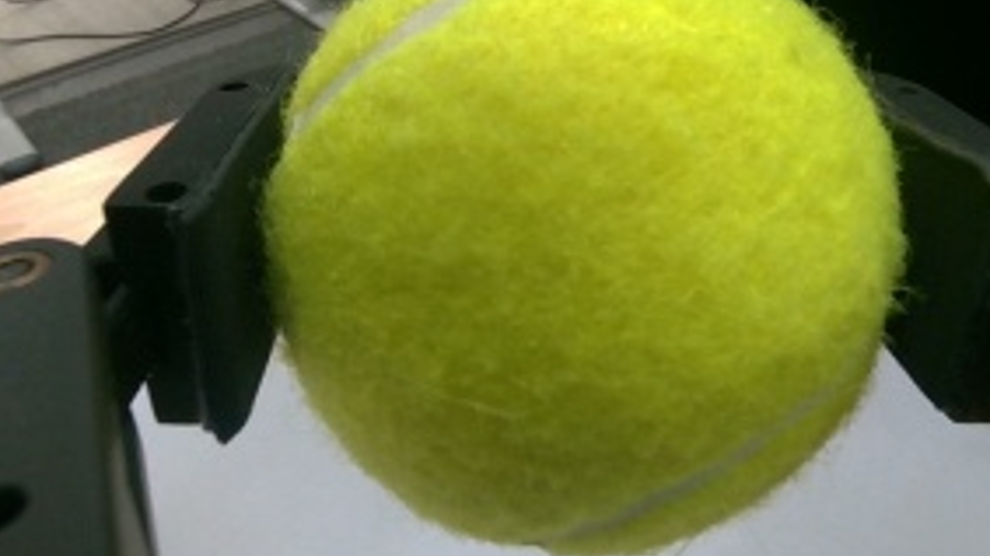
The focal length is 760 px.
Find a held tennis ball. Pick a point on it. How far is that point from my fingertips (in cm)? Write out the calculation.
Where the fingertips would meet: at (543, 149), depth ≈ 10.8 cm
Held tennis ball: at (582, 225), depth ≈ 7.0 cm
Ahead = object depth - fingertip depth = 7.0 - 10.8 = -3.8 cm
Right of the fingertips ≈ 0.2 cm
Down from the fingertips ≈ 0.9 cm
Straight-line distance = √(ahead² + right² + down²) = √((-3.8)² + 0.2² + 0.9²) = 3.9 cm
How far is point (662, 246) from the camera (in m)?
0.07
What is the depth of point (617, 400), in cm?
7.1
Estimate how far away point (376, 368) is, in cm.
7.8
